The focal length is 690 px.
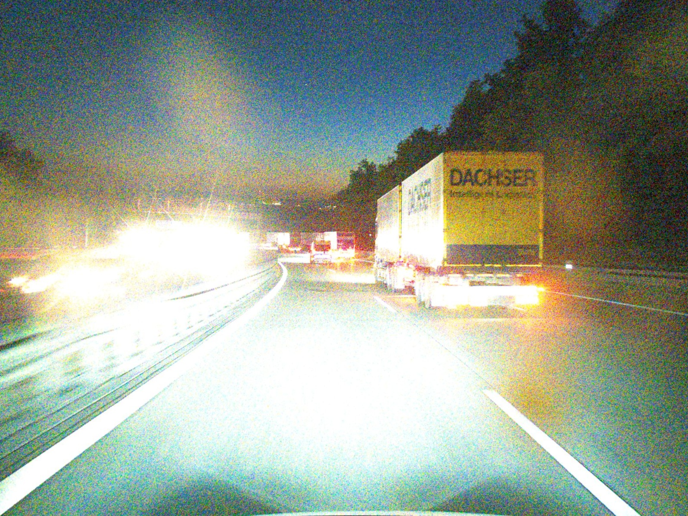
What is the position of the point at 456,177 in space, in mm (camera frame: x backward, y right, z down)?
(-16149, 2628, -1789)

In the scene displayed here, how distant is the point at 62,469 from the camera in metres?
4.97

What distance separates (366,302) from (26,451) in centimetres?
1746

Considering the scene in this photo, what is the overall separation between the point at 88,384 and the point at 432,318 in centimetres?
1006

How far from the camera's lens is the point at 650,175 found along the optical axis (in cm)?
3502

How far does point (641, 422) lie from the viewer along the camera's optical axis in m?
6.42

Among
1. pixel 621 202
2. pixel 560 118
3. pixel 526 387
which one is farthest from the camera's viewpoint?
pixel 560 118

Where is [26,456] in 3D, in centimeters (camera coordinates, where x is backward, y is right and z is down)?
(-535, -243, 145)

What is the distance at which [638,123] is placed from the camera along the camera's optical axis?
149 feet

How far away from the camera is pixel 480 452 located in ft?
18.0

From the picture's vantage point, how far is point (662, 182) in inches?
1317

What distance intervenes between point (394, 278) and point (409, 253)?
4.37 m

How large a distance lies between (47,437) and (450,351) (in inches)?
267

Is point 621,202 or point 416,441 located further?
point 621,202

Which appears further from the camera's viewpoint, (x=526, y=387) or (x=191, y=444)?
(x=526, y=387)

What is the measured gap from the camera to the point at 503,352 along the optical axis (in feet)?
36.2

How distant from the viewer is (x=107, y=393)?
311 inches

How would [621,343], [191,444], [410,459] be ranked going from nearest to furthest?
1. [410,459]
2. [191,444]
3. [621,343]

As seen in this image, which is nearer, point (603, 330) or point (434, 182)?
point (603, 330)

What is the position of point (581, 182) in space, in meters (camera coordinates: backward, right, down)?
(-44.94, 15.43, -4.71)

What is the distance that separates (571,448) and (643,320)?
12.3 meters

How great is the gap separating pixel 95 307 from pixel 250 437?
340 cm

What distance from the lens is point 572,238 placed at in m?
45.9
